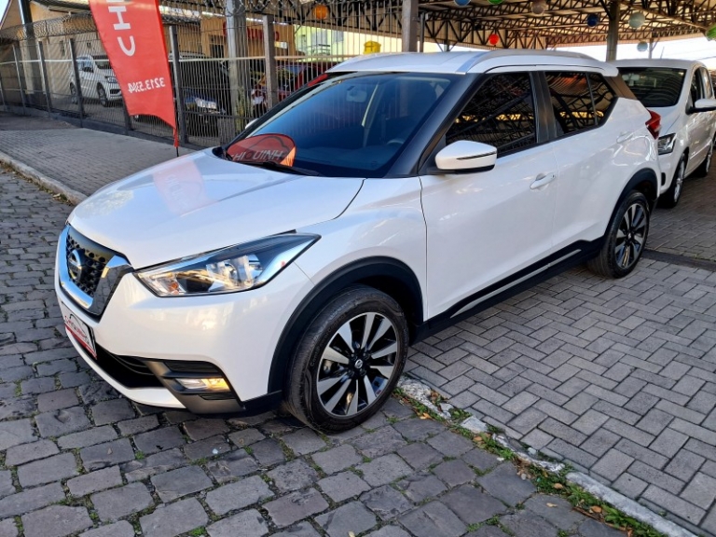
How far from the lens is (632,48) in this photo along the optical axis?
3912cm

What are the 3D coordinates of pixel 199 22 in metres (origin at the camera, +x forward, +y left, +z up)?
(10.50, 2.88, 4.46)

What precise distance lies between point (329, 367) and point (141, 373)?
87cm

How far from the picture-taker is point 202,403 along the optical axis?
2.54 m

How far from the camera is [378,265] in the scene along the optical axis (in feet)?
9.25

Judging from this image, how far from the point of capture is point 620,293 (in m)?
4.70

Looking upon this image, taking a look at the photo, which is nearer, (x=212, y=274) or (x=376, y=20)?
(x=212, y=274)

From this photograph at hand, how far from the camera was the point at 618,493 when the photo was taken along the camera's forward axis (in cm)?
252

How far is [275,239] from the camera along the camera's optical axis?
2533 mm

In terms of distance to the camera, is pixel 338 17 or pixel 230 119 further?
pixel 230 119

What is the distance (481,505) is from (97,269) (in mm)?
2033

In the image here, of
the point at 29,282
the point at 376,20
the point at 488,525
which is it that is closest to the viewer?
the point at 488,525

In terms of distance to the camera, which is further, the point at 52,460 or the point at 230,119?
the point at 230,119

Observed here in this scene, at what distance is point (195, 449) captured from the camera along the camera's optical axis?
9.19ft

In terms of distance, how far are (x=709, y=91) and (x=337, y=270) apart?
7605 mm

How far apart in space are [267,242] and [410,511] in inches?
51.0

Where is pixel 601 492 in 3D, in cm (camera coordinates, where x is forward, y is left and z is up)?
(252, -106, -97)

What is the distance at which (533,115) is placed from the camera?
148 inches

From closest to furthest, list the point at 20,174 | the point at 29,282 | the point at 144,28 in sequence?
1. the point at 29,282
2. the point at 144,28
3. the point at 20,174

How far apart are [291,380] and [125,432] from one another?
956 millimetres

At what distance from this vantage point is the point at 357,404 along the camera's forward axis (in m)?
2.92

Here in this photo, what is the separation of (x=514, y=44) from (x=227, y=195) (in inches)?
1553

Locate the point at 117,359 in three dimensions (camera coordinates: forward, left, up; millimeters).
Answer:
(2662, 1104, -418)
